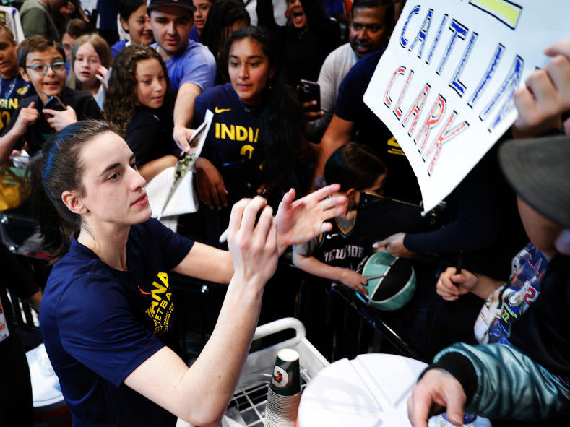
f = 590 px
viewer distance to the paper cup at 286,373: 1.23m
length of the paper cup at 286,373: 0.10m
the eyeglasses at 45,68 span: 0.14m
the eyeglasses at 45,68 distance from viewpoint: 2.26m
